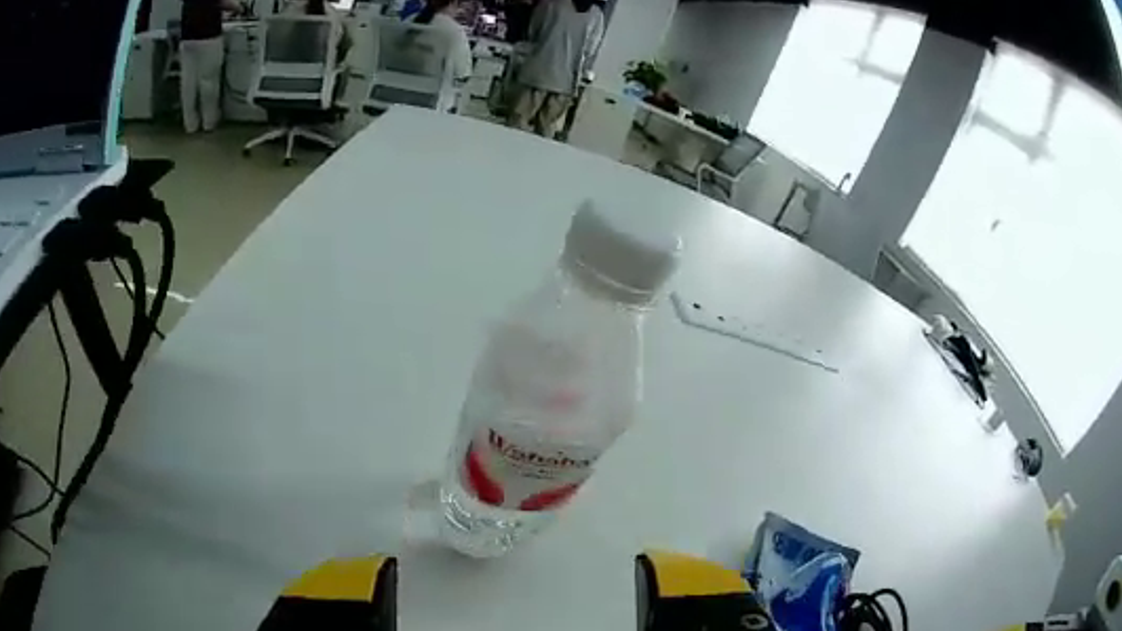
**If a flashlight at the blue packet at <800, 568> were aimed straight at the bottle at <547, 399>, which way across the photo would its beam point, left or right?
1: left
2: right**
1

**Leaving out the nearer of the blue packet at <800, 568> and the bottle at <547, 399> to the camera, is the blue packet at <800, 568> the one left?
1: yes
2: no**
1

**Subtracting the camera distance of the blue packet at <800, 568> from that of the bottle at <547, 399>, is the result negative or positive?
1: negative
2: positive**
1

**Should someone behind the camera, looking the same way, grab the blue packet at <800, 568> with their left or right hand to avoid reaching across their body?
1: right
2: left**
1

